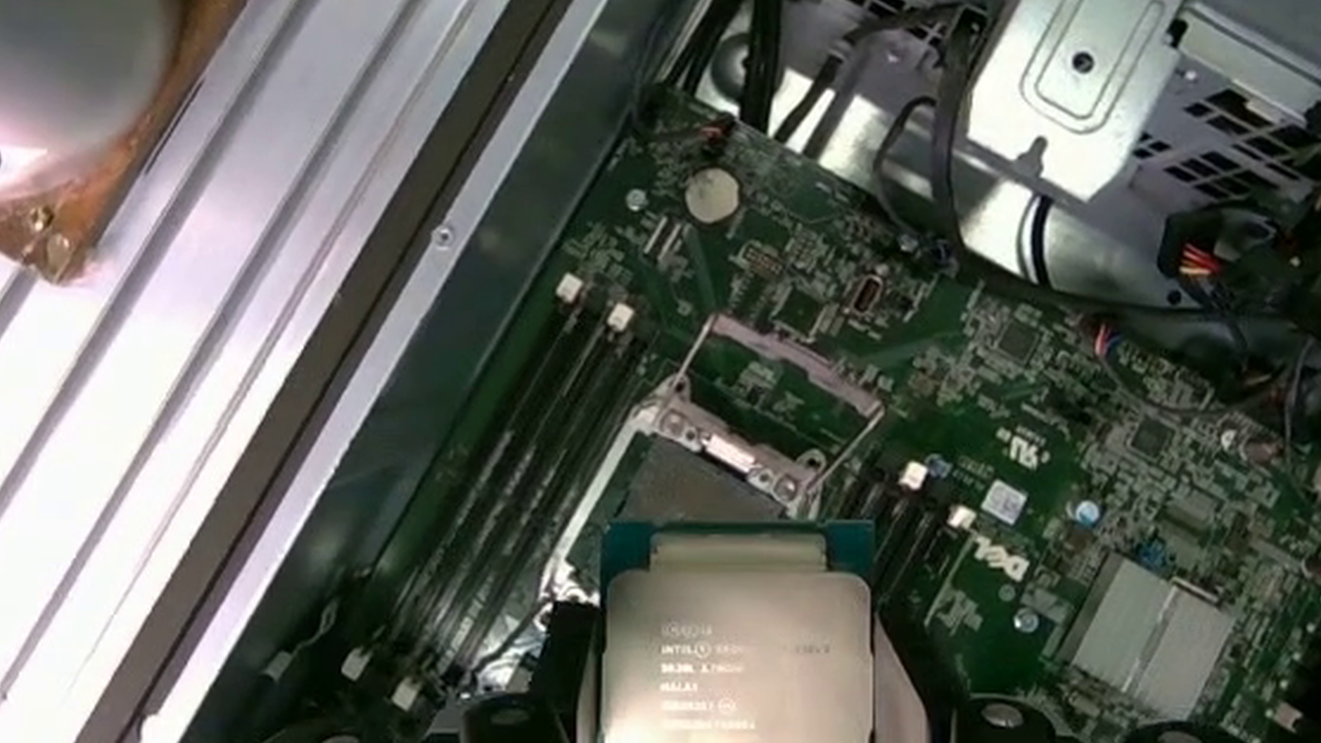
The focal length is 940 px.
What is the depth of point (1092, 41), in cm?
26.7
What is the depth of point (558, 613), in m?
0.14
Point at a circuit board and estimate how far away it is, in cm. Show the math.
Pixel: (1075, 485)
Opposite edges: (538, 283), (1305, 638)
Size in the image = √((1305 - 538)² + (638 - 283)²) = 845 px
True size ≈ 30.0 cm
Depth = focal length · true size / size in the image = 940 · 30.0 / 845 = 33.4 cm
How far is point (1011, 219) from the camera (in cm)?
35.8
